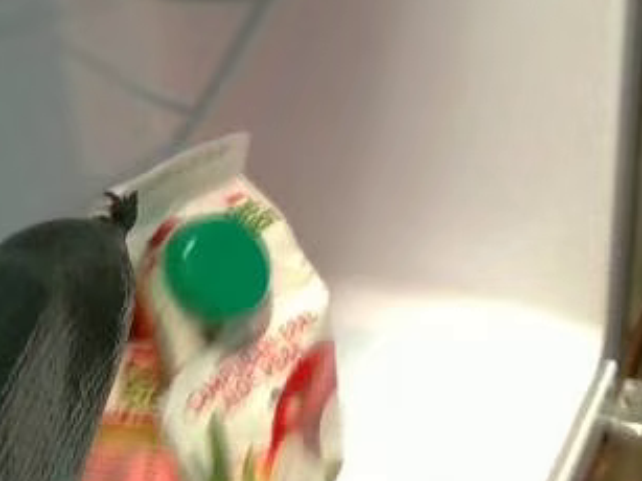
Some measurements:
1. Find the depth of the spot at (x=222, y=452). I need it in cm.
about 22.8 centimetres
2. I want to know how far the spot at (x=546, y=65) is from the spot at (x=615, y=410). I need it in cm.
about 13.8 centimetres
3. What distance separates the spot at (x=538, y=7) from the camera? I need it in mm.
about 289 millimetres
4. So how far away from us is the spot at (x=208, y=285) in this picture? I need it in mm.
about 226 millimetres
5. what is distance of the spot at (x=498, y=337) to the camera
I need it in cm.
about 34.6 centimetres
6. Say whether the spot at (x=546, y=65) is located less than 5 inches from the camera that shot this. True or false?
false
